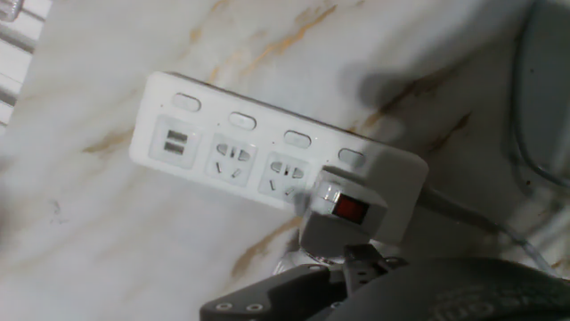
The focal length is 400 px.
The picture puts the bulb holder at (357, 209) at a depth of 23.8cm.
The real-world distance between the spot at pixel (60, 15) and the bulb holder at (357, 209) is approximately 27.0cm.
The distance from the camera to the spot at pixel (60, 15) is 31.2cm.
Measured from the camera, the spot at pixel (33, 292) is 34.6cm away.
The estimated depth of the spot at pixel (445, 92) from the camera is 31.9cm.
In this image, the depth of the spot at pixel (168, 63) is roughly 31.7cm.
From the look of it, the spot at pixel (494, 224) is 33.4cm from the camera.
